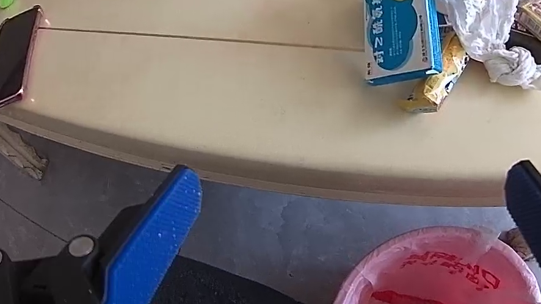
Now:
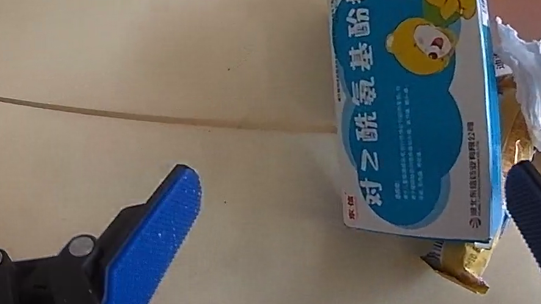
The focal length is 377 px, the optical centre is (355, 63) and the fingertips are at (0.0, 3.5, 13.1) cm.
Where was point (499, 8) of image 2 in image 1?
out of view
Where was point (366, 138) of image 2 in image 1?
[377, 32]
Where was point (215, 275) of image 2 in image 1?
[290, 113]
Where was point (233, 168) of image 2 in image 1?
[308, 64]
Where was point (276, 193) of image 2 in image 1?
[332, 76]
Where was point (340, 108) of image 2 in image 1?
[366, 23]
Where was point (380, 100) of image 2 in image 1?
[384, 14]
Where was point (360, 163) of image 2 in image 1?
[374, 44]
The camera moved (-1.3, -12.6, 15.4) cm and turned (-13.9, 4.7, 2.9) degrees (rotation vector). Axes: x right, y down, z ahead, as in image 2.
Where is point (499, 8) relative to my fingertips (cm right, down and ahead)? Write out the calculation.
In image 1: out of view, so can't triangulate
Estimated depth ≈ 14.0 cm
Right of the camera ≈ 5.7 cm
Down from the camera ≈ -2.2 cm
Offset = (right, down, depth) - fingertips = (5.7, -2.2, 14.0) - (0.0, 3.5, 13.1) = (5.7, -5.7, 0.9) cm
Between the fingers? no
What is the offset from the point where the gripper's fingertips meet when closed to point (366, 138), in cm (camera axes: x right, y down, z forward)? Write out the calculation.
In image 1: (377, 32)
Lens distortion: small
With the camera's turn undone = (377, 32) rotated by (13.9, -4.7, -2.9) degrees = (342, -64)
Shift in y = -64 - 138 = -202 px
Pixels from centre = -64 - 63 = -127 px
Depth = (focal length · move down - pixels from centre · move ahead) / shift = (377 · (-12.6) - (-127) · 15.4) / (-202) = (-4750.2 - (-1955.8)) / (-202) = -2794.4 / (-202) = 13.8 cm
Right of the camera = (x - centre x) · depth / focal length = (366 - 355) · 13.8 / 377 = 0.4 cm
Down from the camera = (y - centre y) · depth / focal length = (138 - 63) · 13.8 / 377 = 2.7 cm
Offset = (right, down, depth) - fingertips = (0.4, 2.7, 13.8) - (0.0, 3.5, 13.1) = (0.4, -0.8, 0.7) cm
Between the fingers? maybe
